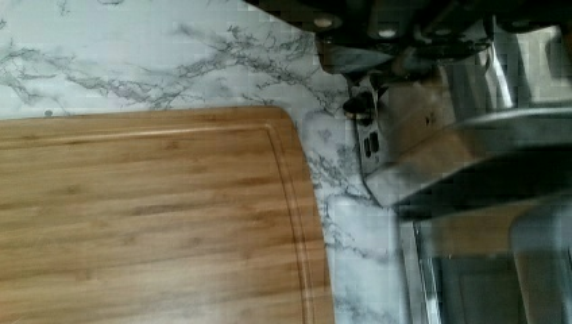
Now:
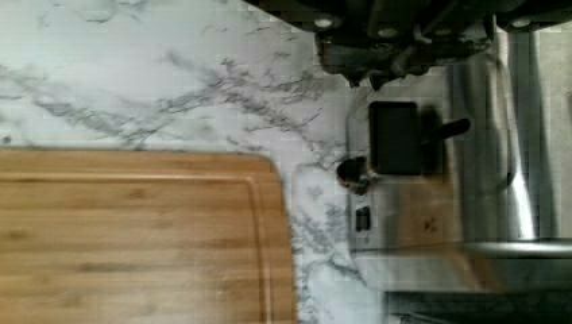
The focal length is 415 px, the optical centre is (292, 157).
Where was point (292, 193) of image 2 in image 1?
[305, 138]
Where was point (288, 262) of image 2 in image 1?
[310, 193]
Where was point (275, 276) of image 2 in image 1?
[301, 205]
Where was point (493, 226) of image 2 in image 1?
[480, 101]
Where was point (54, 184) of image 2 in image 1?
[99, 144]
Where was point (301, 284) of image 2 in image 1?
[323, 213]
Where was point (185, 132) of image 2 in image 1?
[204, 93]
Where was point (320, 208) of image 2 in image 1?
[331, 148]
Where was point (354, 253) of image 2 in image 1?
[365, 178]
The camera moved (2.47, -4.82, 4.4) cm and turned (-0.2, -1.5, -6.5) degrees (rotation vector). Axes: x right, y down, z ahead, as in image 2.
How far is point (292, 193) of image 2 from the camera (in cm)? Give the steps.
In image 1: (305, 138)
Lens distortion: small
Corrected for the turn = (305, 138) rotated by (0.2, 1.5, 6.5) degrees = (318, 139)
Shift in y = 139 - 193 = -54 px
Pixels from centre = 139 - 157 = -18 px
Depth = (focal length * move down - pixels from centre * move ahead) / shift = (415 * (-4.82) - (-18) * 4.4) / (-54) = (-2000.3 - (-79.2)) / (-54) = -1921.1 / (-54) = 35.6 cm
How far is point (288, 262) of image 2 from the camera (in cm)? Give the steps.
In image 1: (310, 193)
Lens distortion: small
Corrected for the turn = (310, 193) rotated by (0.2, 1.5, 6.5) degrees = (317, 194)
Shift in y = 194 - 262 = -68 px
Pixels from centre = 194 - 157 = 37 px
Depth = (focal length * move down - pixels from centre * move ahead) / shift = (415 * (-4.82) - 37 * 4.4) / (-68) = (-2000.3 - 162.8) / (-68) = -2163.1 / (-68) = 31.8 cm
